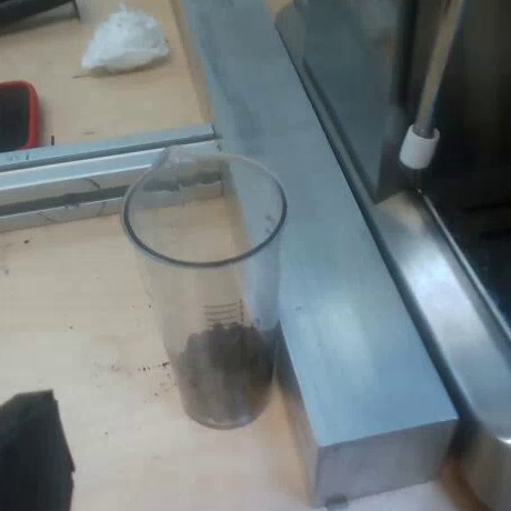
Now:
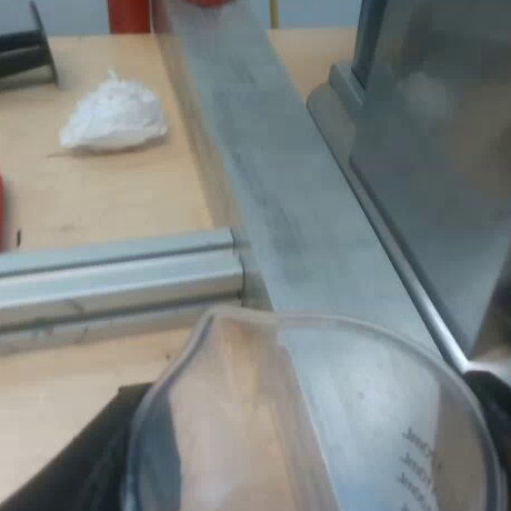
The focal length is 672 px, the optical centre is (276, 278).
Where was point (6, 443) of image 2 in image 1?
[49, 281]
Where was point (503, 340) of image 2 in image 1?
[400, 187]
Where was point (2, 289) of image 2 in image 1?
[40, 172]
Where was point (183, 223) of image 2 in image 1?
[181, 126]
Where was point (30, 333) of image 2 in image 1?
[63, 206]
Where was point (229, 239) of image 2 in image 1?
[210, 132]
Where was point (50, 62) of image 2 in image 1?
[72, 0]
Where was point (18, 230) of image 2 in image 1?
[52, 135]
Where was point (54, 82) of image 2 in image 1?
[77, 17]
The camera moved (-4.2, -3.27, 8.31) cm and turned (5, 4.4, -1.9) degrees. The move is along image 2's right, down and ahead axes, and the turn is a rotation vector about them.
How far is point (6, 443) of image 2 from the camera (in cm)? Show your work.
In image 1: (49, 281)
Lens distortion: small
With the camera's turn undone = (49, 281) rotated by (-5, -4.4, 1.9) degrees = (-12, 332)
Disparity in y = 332 - 443 = -111 px
Pixels from centre = 332 - 278 = 54 px
Depth = (focal length * move down - pixels from centre * move ahead) / disparity = (672 * (-3.27) - 54 * 8.31) / (-111) = (-2197.44 - 448.74) / (-111) = -2646.18 / (-111) = 23.8 cm
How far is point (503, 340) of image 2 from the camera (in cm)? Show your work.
In image 1: (400, 187)
Lens distortion: small
With the camera's turn undone = (400, 187) rotated by (-5, -4.4, 1.9) degrees = (348, 250)
Disparity in x = 348 - 503 = -155 px
Pixels from centre = 348 - 276 = 72 px
Depth = (focal length * move right - pixels from centre * move ahead) / disparity = (672 * (-4.2) - 72 * 8.31) / (-155) = (-2822.4 - 598.32) / (-155) = -3420.72 / (-155) = 22.1 cm
